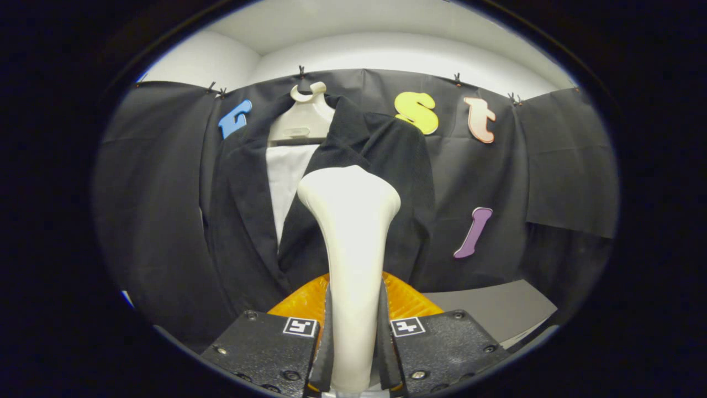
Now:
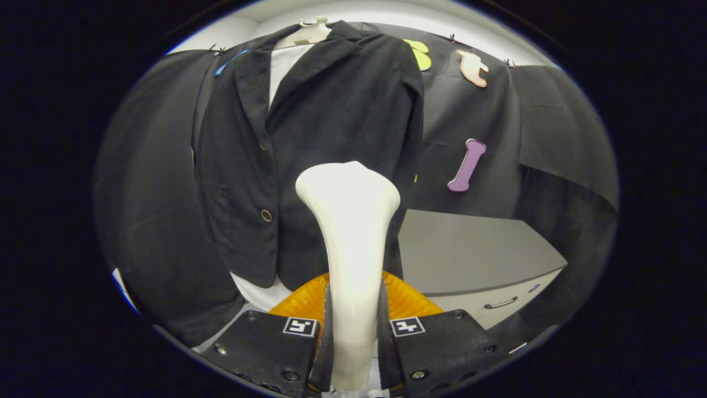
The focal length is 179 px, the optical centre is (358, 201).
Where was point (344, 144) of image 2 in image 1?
hidden
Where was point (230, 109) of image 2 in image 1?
[227, 222]
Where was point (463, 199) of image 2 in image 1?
[468, 265]
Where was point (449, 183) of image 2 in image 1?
[455, 253]
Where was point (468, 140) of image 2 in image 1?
[475, 210]
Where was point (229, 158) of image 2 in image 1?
[239, 276]
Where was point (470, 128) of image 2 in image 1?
[478, 194]
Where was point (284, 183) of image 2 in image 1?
hidden
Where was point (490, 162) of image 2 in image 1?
[496, 225]
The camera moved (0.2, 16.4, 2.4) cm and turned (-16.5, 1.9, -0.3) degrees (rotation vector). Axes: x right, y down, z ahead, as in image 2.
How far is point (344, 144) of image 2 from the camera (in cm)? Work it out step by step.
Same point in image 1: hidden, so can't triangulate
Depth by eye ~ 23.6 cm
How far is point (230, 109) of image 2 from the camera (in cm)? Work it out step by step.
Same point in image 1: (227, 222)
Lens distortion: too large to triangulate
Depth by eye ~ 21.3 cm
